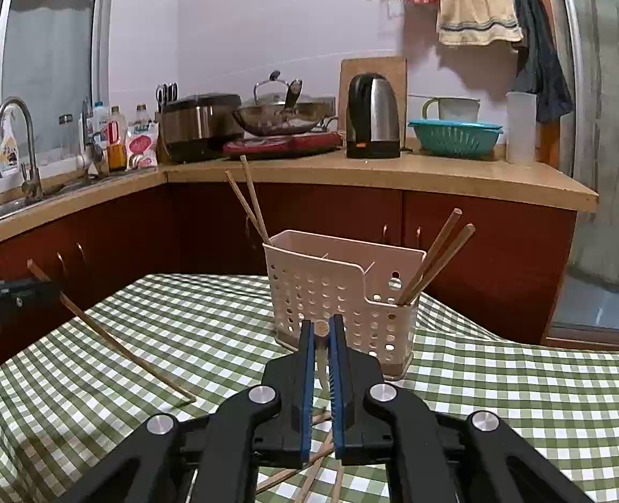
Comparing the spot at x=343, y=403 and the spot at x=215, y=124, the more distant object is the spot at x=215, y=124.
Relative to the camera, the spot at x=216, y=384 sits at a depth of 366 mm.
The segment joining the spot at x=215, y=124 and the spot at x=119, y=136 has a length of 448 mm.
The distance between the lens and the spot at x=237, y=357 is 417 mm.
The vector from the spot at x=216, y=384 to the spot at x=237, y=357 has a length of 57 mm.
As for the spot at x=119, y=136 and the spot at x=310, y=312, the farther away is the spot at x=119, y=136.
